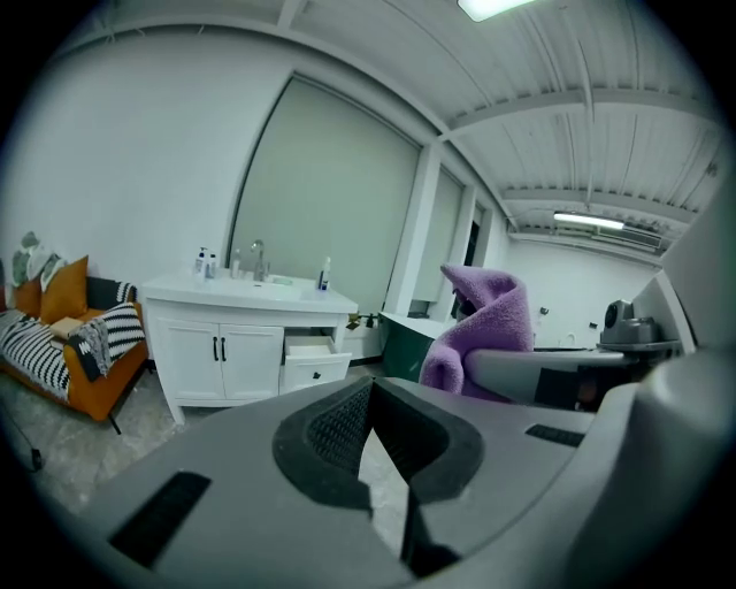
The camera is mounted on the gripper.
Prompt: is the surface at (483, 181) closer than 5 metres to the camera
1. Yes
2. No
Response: 1

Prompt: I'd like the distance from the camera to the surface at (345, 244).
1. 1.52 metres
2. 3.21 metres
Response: 1

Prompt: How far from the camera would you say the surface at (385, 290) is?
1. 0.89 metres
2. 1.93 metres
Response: 2

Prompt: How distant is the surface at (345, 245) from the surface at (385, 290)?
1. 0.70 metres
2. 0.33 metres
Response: 1

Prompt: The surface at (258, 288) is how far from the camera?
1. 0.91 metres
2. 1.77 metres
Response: 1

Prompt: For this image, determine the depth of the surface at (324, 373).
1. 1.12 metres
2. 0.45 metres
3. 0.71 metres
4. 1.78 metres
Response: 3

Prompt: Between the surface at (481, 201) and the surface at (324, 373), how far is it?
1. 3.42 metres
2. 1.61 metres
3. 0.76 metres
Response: 1

